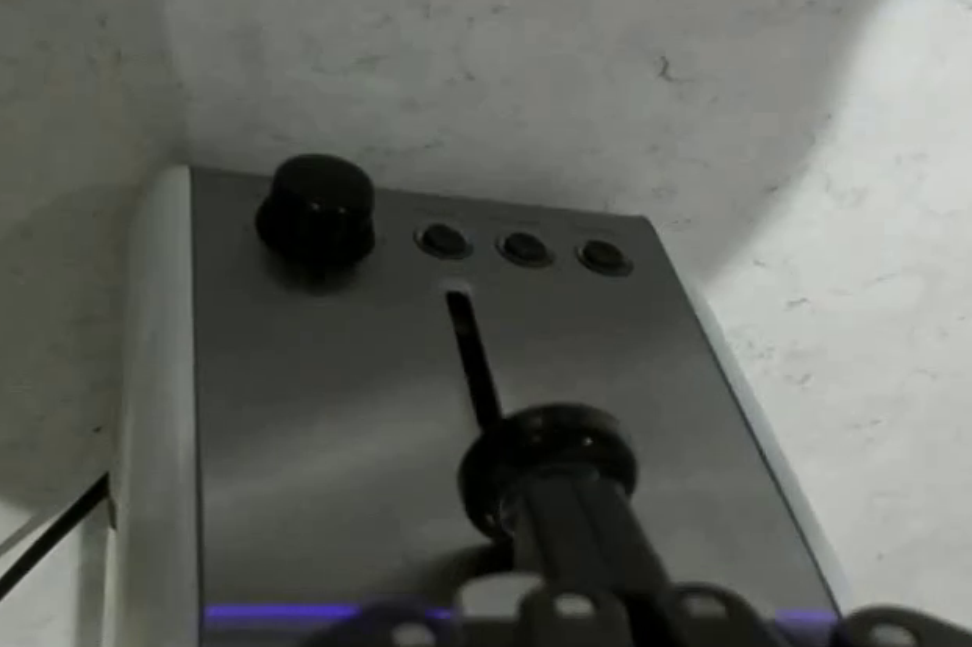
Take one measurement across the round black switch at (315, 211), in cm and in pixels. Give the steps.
Physical size ≈ 2.6 cm
Edge pixels: (271, 191), (374, 237)
Size in pixels = √((374 - 271)² + (237 - 191)²) = 113 px
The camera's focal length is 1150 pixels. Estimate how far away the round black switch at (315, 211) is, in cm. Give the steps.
Distance = focal length · physical size / size in pixels = 1150 · 2.6 / 113 = 26.5 cm
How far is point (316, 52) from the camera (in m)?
0.304
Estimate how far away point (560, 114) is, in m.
0.327
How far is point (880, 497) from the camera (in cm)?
47.4
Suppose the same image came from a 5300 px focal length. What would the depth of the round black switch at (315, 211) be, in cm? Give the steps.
Distance = focal length · physical size / size in pixels = 5300 · 2.6 / 113 = 121.9 cm
